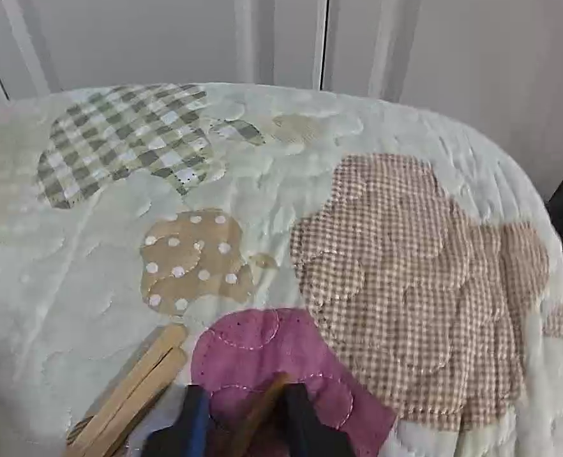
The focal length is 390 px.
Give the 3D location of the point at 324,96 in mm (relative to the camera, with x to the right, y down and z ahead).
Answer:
(27, -80, 228)

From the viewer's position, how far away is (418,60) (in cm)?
44.0

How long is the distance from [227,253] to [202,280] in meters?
0.015

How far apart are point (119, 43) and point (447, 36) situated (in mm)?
391

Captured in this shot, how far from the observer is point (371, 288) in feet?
0.472

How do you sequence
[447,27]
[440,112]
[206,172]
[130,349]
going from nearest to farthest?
[130,349] → [206,172] → [447,27] → [440,112]

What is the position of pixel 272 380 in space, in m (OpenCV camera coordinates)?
(-0.002, 0.049, 0.121)

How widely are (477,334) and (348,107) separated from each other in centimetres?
14.3

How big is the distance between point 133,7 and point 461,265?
17.02 inches

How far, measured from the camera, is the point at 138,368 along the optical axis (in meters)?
0.121

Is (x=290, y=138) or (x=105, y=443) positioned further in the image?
(x=290, y=138)

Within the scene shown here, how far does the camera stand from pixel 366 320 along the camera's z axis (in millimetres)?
136

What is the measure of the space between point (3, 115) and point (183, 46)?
0.259m

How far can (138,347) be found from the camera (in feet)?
0.413

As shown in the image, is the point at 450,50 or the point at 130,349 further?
the point at 450,50

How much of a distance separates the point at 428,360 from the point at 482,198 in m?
0.095

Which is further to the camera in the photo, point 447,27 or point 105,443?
point 447,27

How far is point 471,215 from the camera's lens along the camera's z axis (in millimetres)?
172

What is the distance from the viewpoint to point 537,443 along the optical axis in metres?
0.103

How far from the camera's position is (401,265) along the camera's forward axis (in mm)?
151

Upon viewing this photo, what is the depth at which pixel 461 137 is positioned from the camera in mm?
214

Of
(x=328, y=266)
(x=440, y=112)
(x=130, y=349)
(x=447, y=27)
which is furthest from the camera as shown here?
(x=440, y=112)

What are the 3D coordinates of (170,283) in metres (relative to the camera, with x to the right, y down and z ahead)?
(-0.042, 0.020, 0.143)
